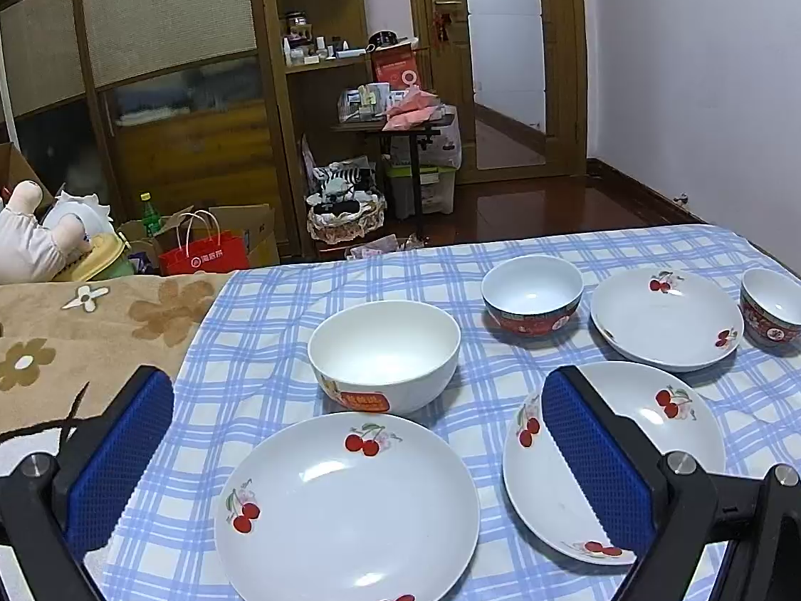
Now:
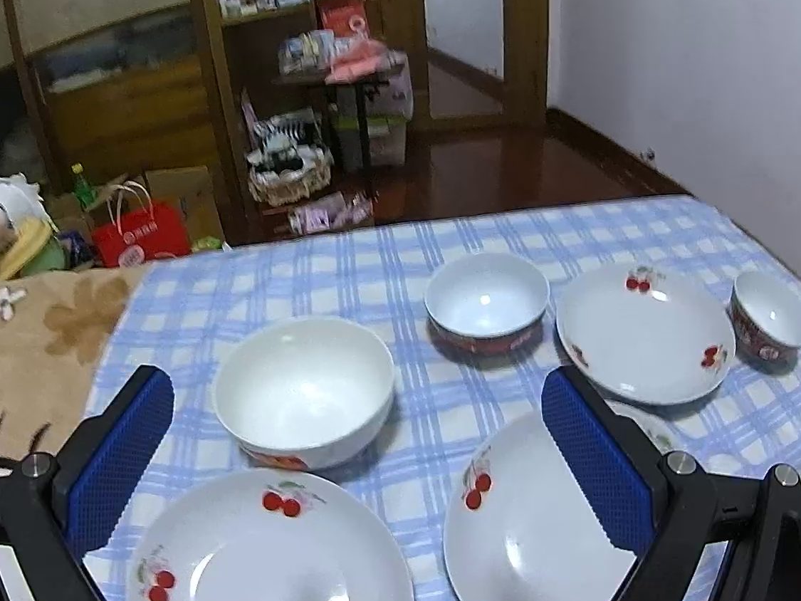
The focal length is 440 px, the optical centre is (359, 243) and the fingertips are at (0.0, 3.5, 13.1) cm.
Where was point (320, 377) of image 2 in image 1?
[397, 339]
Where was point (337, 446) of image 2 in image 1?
[413, 389]
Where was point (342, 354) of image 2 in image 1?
[414, 324]
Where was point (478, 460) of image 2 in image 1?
[529, 405]
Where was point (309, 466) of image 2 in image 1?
[391, 406]
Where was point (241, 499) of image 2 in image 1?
[326, 441]
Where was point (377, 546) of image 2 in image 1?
[447, 473]
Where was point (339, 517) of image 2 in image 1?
[414, 453]
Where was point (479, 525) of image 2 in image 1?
[531, 461]
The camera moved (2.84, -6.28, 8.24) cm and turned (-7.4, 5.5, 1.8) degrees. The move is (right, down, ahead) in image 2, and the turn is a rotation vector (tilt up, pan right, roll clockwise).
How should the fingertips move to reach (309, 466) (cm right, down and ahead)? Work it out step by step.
Same point in image 1: (391, 406)
Lens distortion: too large to triangulate
Depth by eye ≈ 26.3 cm
Right of the camera ≈ -3.3 cm
Down from the camera ≈ 14.7 cm
From the fingertips = (right, down, depth) − fingertips = (-3.3, 14.7, 26.3) − (0.0, 3.5, 13.1) = (-3.3, 11.2, 13.2) cm
Would the fingertips close on that exact spot? no
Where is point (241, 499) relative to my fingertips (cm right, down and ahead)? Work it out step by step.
Same point in image 1: (326, 441)
Lens distortion: too large to triangulate
Depth by eye ≈ 26.6 cm
Right of the camera ≈ -8.3 cm
Down from the camera ≈ 18.2 cm
From the fingertips = (right, down, depth) − fingertips = (-8.3, 18.2, 26.6) − (0.0, 3.5, 13.1) = (-8.3, 14.7, 13.5) cm
Would the fingertips close on that exact spot? no
